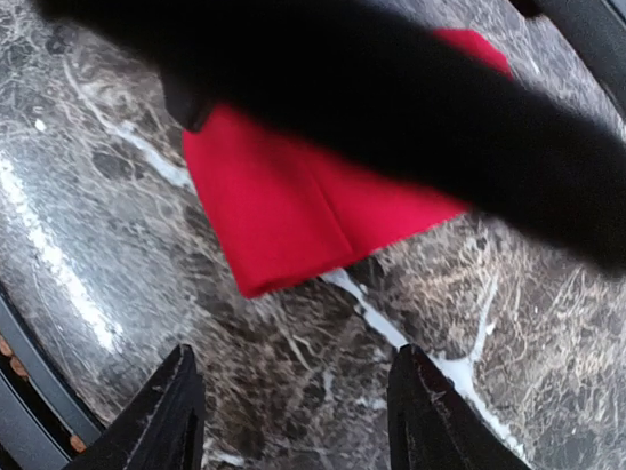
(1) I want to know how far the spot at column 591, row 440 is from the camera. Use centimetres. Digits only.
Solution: 17.0
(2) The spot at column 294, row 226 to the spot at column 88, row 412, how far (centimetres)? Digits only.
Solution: 9.2
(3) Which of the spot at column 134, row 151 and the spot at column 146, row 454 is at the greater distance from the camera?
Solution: spot at column 134, row 151
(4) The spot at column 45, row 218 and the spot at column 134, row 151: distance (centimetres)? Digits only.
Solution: 3.8
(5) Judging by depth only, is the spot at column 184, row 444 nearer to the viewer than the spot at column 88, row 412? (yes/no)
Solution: Yes.
